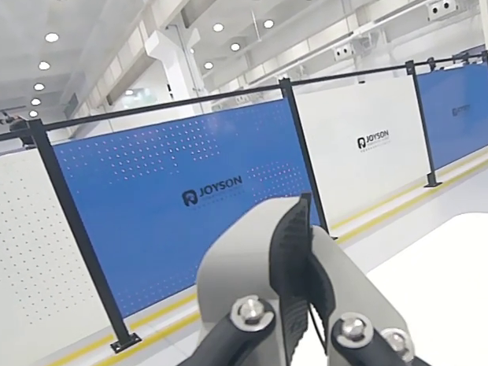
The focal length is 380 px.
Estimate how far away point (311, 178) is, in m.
2.631
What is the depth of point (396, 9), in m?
5.120
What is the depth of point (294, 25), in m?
5.695
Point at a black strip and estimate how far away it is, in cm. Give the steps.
Location: (124, 339)
Endpoints: (28, 126), (128, 346)
Size in the image = √((128 - 28)² + (346 - 126)²) = 242 px
True size ≈ 113.5 cm
Depth = focal length · true size / size in the image = 380 · 113.5 / 242 = 178.2 cm
